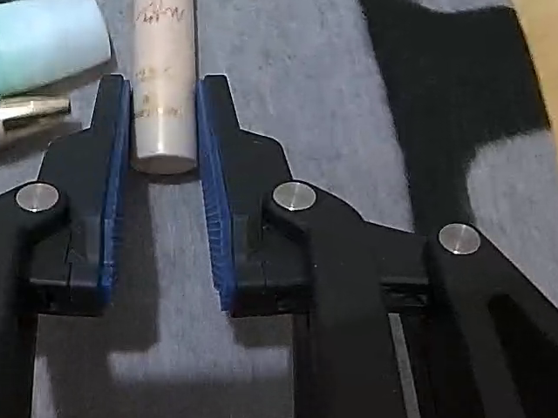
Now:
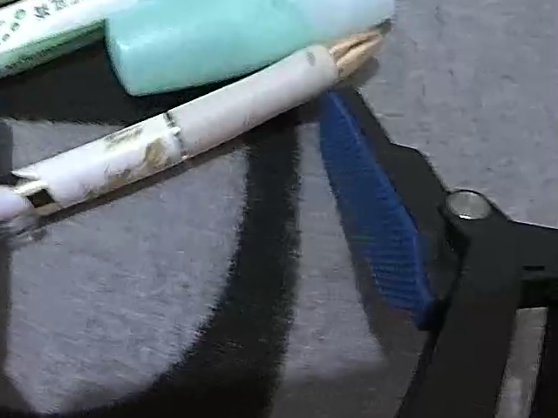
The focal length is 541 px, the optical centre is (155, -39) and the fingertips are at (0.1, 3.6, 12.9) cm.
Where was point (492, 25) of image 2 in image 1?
[225, 46]
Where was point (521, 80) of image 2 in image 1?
[252, 105]
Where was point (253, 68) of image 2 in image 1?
out of view
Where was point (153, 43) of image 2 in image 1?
out of view
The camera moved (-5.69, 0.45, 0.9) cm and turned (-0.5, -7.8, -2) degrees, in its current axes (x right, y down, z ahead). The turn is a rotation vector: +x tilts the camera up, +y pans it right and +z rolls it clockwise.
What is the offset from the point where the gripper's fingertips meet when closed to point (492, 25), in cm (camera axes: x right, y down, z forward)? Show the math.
In image 1: (225, 46)
Lens distortion: too large to triangulate
Depth ≈ 12.6 cm
Right of the camera ≈ 9.2 cm
Down from the camera ≈ 1.8 cm
From the fingertips = (right, down, depth) - fingertips = (9.2, 1.8, 12.6) - (0.1, 3.6, 12.9) = (9.1, -1.8, -0.3) cm
Between the fingers? no
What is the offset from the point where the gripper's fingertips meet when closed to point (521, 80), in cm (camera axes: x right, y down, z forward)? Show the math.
In image 1: (252, 105)
Lens distortion: too large to triangulate
Depth ≈ 11.4 cm
Right of the camera ≈ 9.5 cm
Down from the camera ≈ 3.1 cm
From the fingertips = (right, down, depth) - fingertips = (9.5, 3.1, 11.4) - (0.1, 3.6, 12.9) = (9.4, -0.5, -1.5) cm
Between the fingers? no
